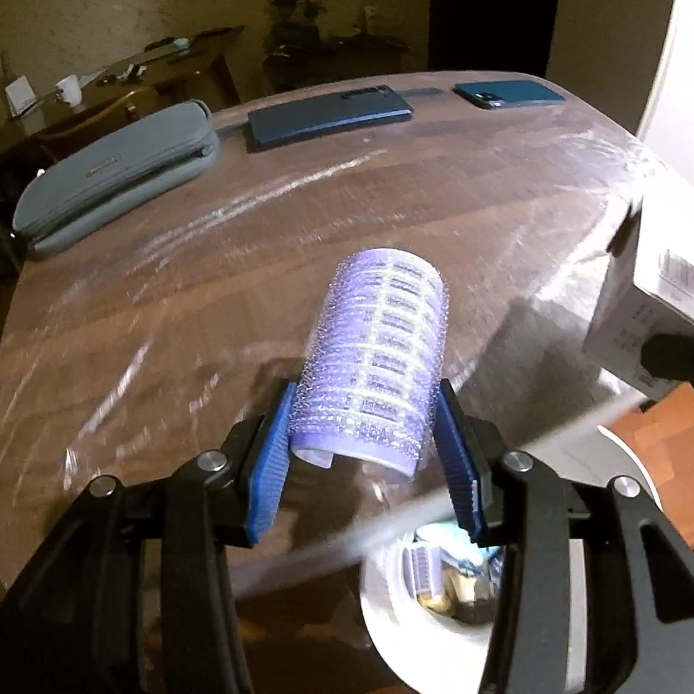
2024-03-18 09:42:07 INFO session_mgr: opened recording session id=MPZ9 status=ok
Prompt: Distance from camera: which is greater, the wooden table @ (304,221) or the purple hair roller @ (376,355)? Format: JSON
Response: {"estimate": "wooden table"}

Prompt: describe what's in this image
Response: A gripper with blue pads holds a purple hair roller over a plastic-covered wooden table, with two phones and a grey zippered case on the table and a white container of items below.

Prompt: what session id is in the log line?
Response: The session id is MPZ9.

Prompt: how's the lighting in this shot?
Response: It's uneven, with a dim background and bright glare on the table's plastic cover.

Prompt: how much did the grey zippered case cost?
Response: Can't tell from a photo.

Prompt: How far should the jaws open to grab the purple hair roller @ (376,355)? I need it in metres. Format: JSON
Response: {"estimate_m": 0.041}

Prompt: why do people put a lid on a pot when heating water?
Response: It traps heat and steam so the water boils faster.

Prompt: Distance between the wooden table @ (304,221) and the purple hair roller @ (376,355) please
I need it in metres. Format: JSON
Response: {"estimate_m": 0.172}

